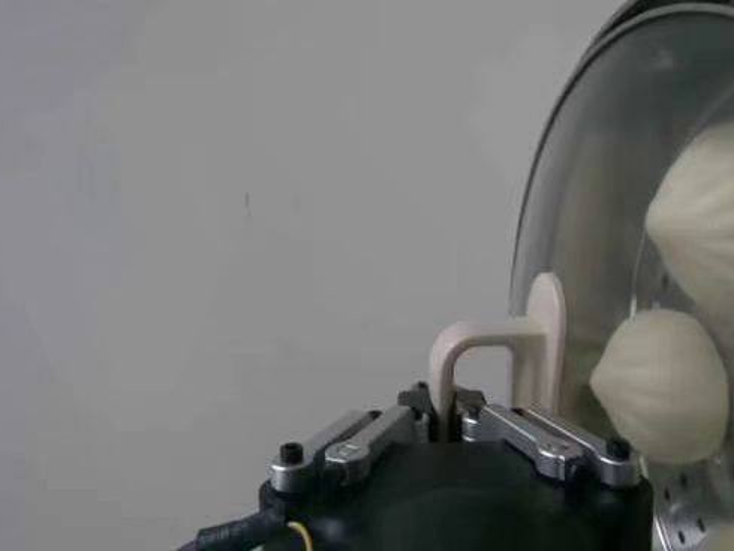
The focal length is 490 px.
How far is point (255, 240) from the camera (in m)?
0.522
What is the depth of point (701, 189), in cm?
18.6
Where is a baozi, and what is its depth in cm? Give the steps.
Location: (659, 384)
Endpoints: (626, 322), (706, 455)
Size in pixels = sqrt((706 - 626)^2 + (455 - 322)^2) = 155 px
Actual size: about 7.6 cm
Distance = focal length * actual size / size in pixels = 490 * 7.6 / 155 = 24.0 cm
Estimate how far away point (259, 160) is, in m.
0.518
